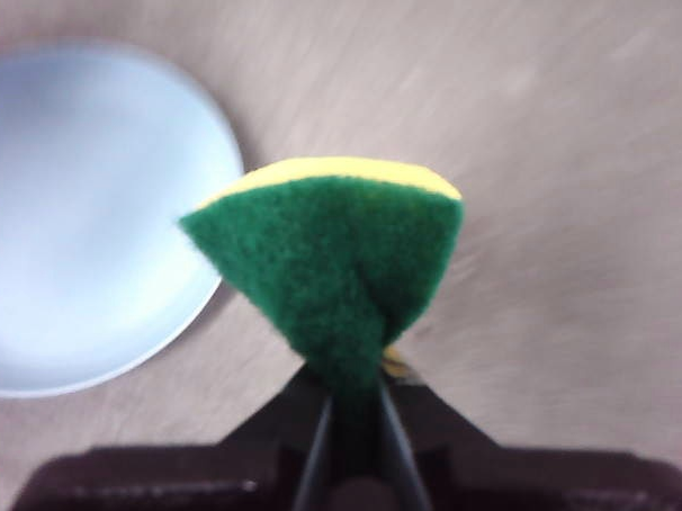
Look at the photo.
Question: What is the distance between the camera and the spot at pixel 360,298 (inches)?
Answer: It's about 3.8 inches away.

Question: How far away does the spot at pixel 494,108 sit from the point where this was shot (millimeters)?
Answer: The spot at pixel 494,108 sits about 324 millimeters away.

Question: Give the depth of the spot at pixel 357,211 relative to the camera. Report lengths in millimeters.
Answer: The depth is 92 millimeters.

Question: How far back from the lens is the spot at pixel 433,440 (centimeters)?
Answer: I'd say 8.1 centimeters.

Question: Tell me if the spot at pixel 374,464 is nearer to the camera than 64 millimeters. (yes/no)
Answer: No

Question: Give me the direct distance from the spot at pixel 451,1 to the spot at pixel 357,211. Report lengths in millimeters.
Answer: About 317 millimeters apart.

